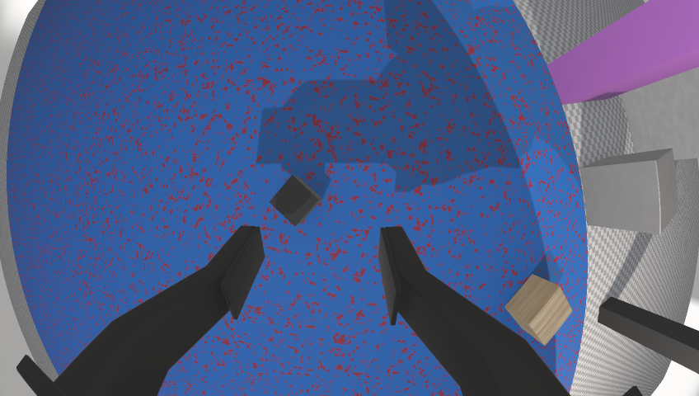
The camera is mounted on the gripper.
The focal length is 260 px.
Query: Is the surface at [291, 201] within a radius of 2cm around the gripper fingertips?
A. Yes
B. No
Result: B. No
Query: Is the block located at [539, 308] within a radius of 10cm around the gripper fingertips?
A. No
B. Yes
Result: A. No
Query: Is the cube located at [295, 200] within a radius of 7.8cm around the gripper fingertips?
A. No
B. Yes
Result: B. Yes
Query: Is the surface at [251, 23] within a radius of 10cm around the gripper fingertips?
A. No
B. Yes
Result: A. No
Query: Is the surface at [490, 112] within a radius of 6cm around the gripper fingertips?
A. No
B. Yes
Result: A. No
